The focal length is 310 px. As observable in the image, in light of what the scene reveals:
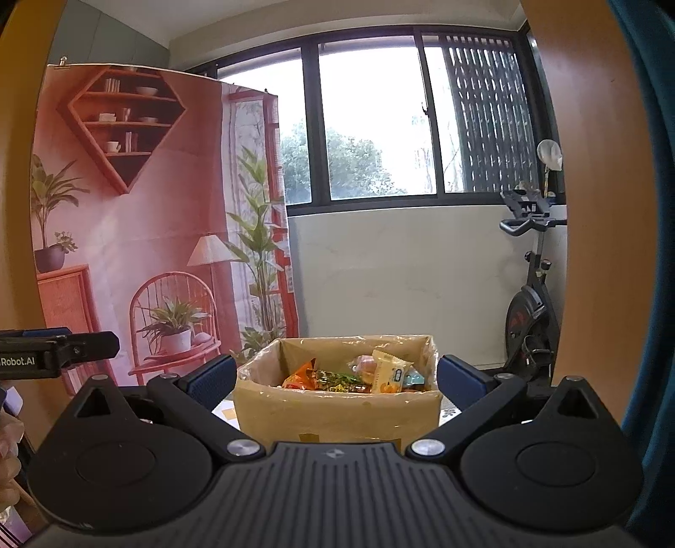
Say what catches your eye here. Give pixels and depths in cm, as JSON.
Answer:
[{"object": "open cardboard box", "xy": [337, 411], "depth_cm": 37.5}, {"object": "exercise bike", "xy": [531, 304], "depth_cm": 126.9}]

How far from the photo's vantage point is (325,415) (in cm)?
38.1

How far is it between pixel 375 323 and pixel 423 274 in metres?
0.404

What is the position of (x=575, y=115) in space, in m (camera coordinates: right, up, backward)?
(0.438, 0.301, -0.388)

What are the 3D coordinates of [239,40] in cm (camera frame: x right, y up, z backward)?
(-65.2, 163.7, -160.4)

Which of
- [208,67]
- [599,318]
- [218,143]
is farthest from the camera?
[208,67]

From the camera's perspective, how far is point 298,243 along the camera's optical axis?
1.856 m

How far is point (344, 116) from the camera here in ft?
5.965

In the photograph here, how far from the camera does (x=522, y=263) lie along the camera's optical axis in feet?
5.337

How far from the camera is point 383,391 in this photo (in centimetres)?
42.2

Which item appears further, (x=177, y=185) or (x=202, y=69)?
(x=202, y=69)

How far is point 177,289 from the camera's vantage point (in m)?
1.157

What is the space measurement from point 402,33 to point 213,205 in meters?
1.697

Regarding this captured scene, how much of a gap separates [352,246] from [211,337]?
931 millimetres

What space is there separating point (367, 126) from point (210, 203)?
1121mm

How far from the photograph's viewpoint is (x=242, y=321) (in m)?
1.435

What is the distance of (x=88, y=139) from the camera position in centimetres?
78.5

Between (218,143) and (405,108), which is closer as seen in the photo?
(218,143)
